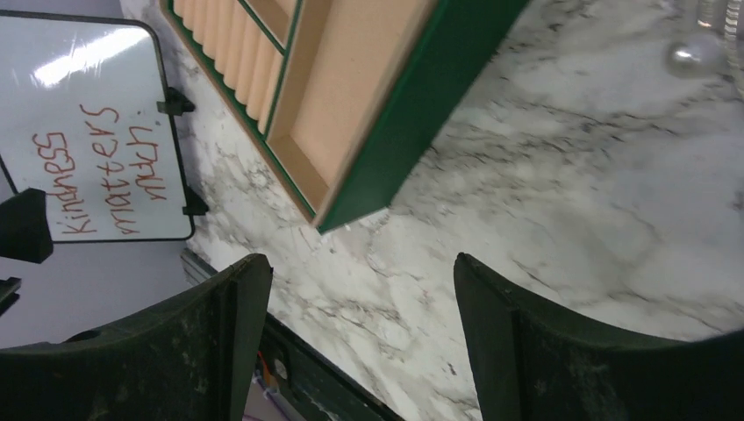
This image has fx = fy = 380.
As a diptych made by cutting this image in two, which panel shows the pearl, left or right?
Right.
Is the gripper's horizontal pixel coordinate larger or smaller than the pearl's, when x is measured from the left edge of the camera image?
Smaller.
